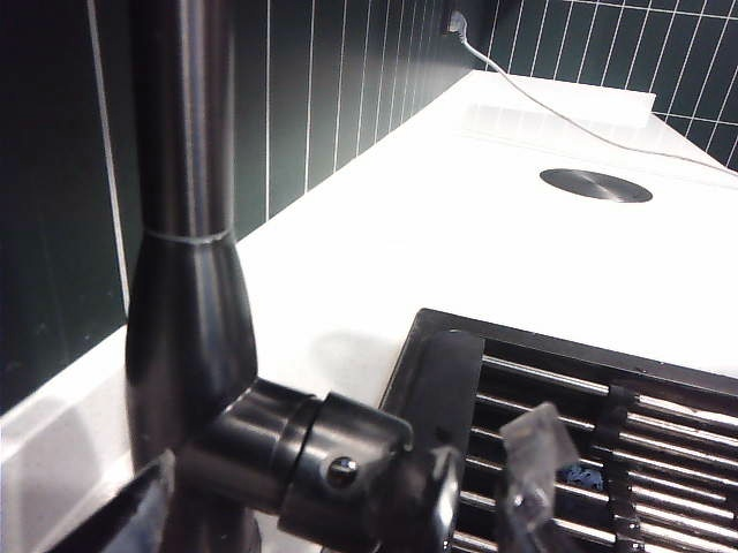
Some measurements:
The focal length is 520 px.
- the round dark disc @ 596,186 depth (cm): 81.8
- depth at the rack @ 577,403 (cm): 36.5
- the rack @ 577,403 to the round dark disc @ 596,186 dist (cm): 54.6
- nearer of the white counter @ 461,220 and the spot at pixel 585,72: white counter @ 461,220
- the spot at pixel 144,500 range from camera (cm): 8.8
- camera range to the spot at pixel 245,483 (cm): 15.7
- the spot at pixel 379,381 observed depth (cm): 32.9
- nearer to lens (the spot at pixel 20,164 / the spot at pixel 544,91): spot at pixel 20,164
